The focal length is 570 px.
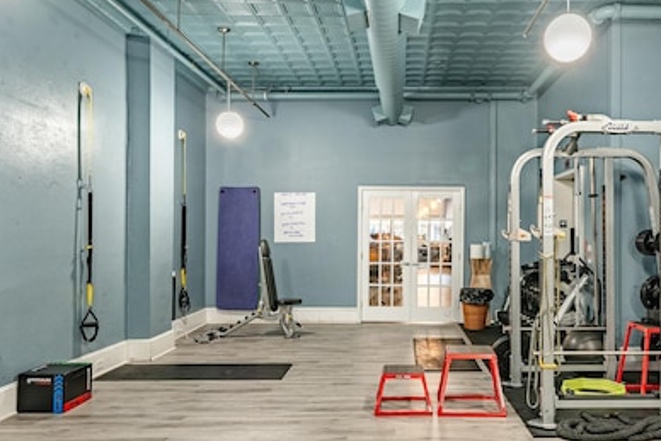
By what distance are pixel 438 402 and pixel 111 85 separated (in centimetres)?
429

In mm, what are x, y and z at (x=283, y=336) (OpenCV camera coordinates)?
(-589, 1521, 7586)

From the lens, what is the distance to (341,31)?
6339 mm

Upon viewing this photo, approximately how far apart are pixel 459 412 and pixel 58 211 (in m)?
3.57

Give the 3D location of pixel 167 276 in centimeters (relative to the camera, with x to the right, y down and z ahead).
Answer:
(-179, 64, 672)

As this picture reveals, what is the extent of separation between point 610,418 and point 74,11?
17.6 ft

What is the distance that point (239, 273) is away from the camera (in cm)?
877

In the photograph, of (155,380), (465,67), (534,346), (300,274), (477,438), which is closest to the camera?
(477,438)

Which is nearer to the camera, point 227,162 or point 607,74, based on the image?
point 607,74

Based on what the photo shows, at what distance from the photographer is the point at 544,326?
3685mm

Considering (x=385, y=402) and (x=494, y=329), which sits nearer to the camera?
(x=385, y=402)

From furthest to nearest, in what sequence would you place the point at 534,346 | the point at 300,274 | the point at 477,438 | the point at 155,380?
1. the point at 300,274
2. the point at 155,380
3. the point at 534,346
4. the point at 477,438

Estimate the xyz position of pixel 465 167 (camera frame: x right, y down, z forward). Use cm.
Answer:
(208, -80, 857)

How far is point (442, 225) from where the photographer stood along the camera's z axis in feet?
28.2

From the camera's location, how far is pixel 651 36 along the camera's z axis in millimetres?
5312

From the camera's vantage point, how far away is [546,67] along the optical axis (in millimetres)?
7118

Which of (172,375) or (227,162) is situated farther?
(227,162)

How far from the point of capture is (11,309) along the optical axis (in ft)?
14.5

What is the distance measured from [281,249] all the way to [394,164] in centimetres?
214

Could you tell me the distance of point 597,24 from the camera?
5.60 meters

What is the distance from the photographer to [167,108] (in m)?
6.74

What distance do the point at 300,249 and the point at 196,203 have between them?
1.62 meters

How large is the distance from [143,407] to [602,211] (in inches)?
177
